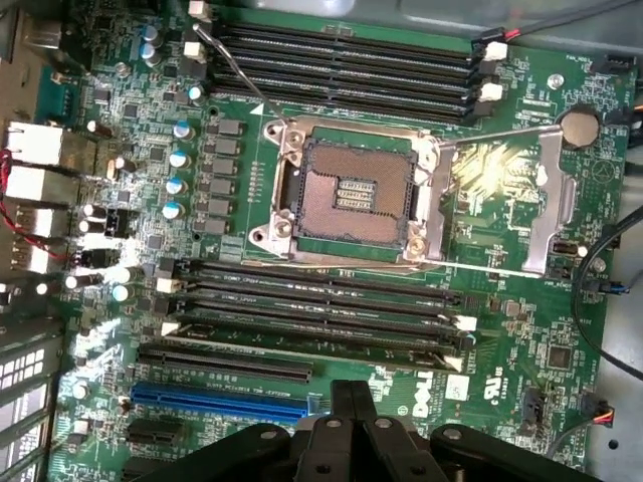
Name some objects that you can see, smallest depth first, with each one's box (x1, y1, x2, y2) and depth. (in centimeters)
1. black RAM slot: [137, 343, 312, 384]; 20.0 cm
2. black RAM slot: [126, 419, 183, 446]; 20.0 cm
3. blue PCI slot: [131, 382, 308, 423]; 20.0 cm
4. black RAM slot: [182, 259, 460, 305]; 20.4 cm
5. black RAM slot: [224, 39, 473, 82]; 20.4 cm
6. black RAM slot: [180, 299, 459, 338]; 20.5 cm
7. black RAM slot: [216, 82, 468, 125]; 20.6 cm
8. black RAM slot: [188, 279, 446, 318]; 20.6 cm
9. black RAM slot: [222, 24, 475, 68]; 20.6 cm
10. black RAM slot: [215, 48, 469, 92]; 20.6 cm
11. black RAM slot: [217, 64, 470, 103]; 20.7 cm
12. black RAM slot: [179, 314, 460, 355]; 20.8 cm
13. black PCI slot: [212, 20, 495, 124]; 20.8 cm
14. green computer motherboard: [38, 0, 636, 481]; 20.8 cm
15. black cable: [545, 419, 594, 459]; 21.1 cm

